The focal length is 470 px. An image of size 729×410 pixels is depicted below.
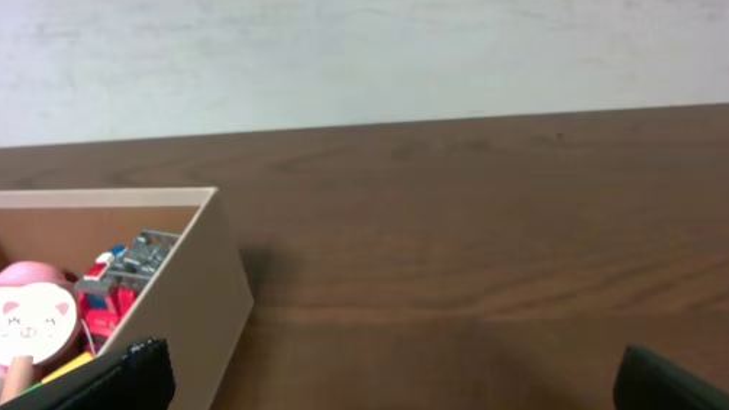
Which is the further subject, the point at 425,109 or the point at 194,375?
the point at 425,109

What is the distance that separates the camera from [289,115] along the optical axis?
616mm

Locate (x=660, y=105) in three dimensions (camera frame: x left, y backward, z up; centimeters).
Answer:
(-38.4, -58.9, 13.0)

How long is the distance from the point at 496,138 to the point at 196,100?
0.380 metres

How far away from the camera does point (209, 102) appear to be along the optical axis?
611 millimetres

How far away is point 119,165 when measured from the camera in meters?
0.592

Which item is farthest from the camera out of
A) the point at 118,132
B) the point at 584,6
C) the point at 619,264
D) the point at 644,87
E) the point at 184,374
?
the point at 118,132

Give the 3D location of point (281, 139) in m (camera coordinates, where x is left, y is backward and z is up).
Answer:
(0.105, -0.611, 0.084)

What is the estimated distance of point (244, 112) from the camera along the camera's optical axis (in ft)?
2.021

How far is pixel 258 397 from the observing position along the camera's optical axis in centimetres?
29.1

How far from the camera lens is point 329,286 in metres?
0.370

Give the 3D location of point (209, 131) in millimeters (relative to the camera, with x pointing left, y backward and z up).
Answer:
(205, -634, 98)

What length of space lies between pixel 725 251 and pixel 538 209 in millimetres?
148

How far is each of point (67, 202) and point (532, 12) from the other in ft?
1.639

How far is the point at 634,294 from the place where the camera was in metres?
0.328

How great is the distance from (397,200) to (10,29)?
50.8 centimetres

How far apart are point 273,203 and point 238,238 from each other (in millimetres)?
59

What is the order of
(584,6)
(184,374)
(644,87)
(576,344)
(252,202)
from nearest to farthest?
(184,374)
(576,344)
(252,202)
(584,6)
(644,87)

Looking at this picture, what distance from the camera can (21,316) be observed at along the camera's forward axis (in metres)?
0.297

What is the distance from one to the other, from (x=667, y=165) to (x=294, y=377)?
0.423 meters

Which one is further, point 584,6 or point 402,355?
point 584,6

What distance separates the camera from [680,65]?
0.560 m

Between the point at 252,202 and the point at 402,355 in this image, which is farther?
the point at 252,202
